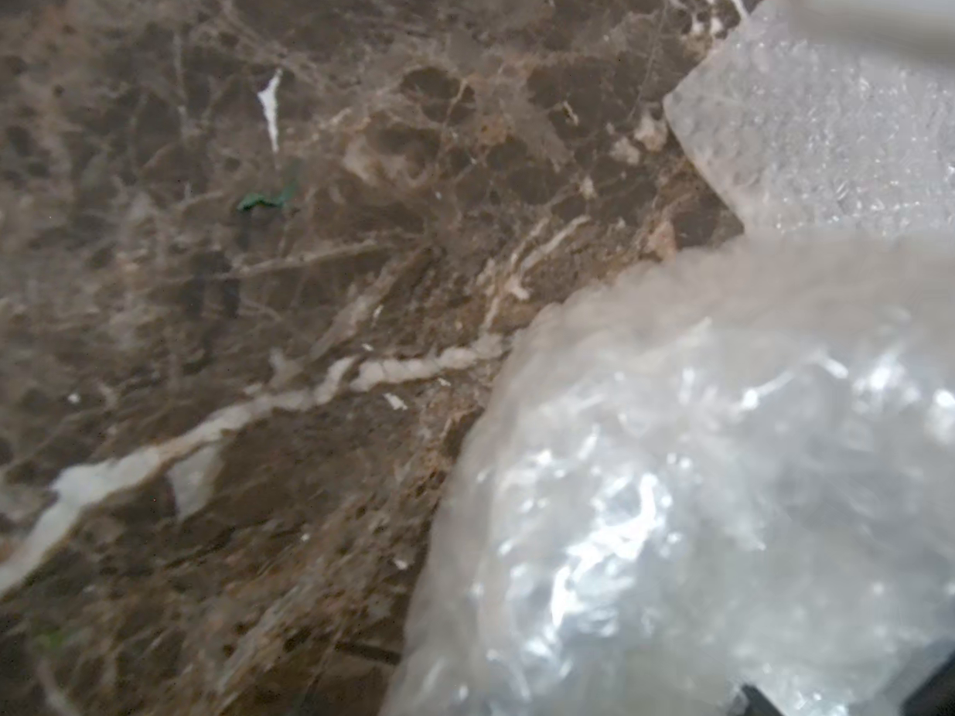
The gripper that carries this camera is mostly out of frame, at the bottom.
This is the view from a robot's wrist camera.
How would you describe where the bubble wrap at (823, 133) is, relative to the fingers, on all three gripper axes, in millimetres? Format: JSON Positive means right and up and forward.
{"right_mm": 115, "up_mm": 90, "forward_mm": 157}

